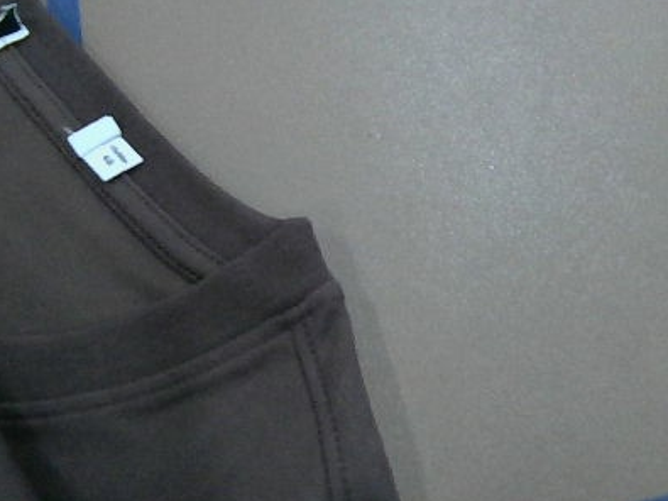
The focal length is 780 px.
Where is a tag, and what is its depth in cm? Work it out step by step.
Position in the image: (98, 141)
Endpoints: (86, 162), (120, 137)
Span in the image = √((120 − 86)² + (162 − 137)²) = 42 px
Real span ≈ 1.1 cm
Depth = focal length × real span ÷ span in the image = 780 × 1.1 ÷ 42 = 20.4 cm
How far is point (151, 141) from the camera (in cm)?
21.2
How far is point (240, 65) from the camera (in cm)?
22.5
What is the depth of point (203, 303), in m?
0.189
